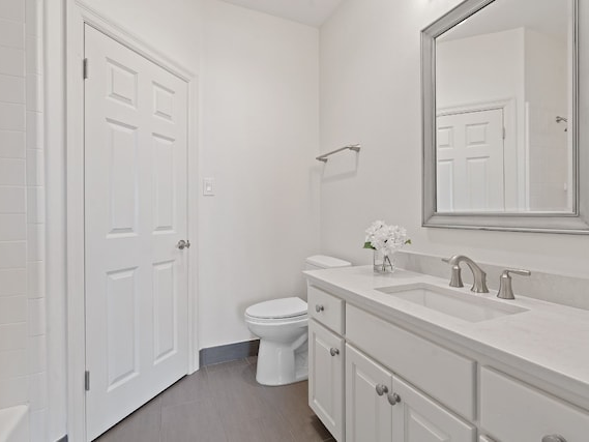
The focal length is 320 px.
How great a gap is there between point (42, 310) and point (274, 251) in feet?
4.86

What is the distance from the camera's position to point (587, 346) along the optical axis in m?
0.69

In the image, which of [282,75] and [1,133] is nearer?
[1,133]

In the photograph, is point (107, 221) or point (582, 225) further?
point (107, 221)

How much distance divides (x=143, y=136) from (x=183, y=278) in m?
0.92

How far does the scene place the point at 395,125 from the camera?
1.76 meters

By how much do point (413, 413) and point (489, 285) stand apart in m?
0.59

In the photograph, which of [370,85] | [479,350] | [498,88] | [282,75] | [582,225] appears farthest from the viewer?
[282,75]

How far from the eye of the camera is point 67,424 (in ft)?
4.65

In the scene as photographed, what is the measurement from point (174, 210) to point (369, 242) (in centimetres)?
124

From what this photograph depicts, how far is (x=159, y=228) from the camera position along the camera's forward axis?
1929 millimetres

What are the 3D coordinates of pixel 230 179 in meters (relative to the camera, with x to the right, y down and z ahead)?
(-0.47, -0.31, 2.35)

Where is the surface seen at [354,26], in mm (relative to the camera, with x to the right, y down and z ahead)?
(408, -1321, 2145)

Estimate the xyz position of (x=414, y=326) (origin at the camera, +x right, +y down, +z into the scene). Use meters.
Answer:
(0.36, 0.32, 0.94)

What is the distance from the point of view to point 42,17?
1.30 meters

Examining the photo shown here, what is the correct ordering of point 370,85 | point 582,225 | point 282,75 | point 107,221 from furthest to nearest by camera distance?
point 282,75 → point 370,85 → point 107,221 → point 582,225

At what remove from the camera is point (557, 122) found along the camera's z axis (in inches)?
40.6

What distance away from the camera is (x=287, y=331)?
195 centimetres

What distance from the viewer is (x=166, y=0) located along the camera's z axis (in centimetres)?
194

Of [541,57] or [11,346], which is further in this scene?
[11,346]

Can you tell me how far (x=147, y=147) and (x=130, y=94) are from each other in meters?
0.29

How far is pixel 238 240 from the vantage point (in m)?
2.39

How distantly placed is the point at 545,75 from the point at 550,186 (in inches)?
15.0
